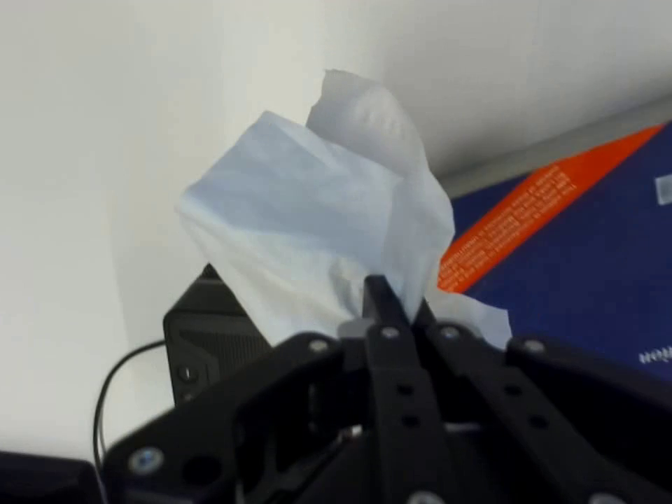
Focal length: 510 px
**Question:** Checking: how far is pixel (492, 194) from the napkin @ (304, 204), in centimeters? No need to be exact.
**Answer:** roughly 13 cm

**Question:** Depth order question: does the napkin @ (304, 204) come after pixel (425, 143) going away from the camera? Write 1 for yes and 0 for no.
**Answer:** 0

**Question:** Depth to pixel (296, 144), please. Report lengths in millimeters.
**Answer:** Looks like 171 mm.

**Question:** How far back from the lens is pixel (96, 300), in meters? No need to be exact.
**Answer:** 0.38 m.

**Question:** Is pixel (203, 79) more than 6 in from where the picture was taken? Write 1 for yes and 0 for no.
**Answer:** 1

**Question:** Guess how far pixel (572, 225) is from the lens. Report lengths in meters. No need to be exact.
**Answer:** About 0.26 m from the camera.

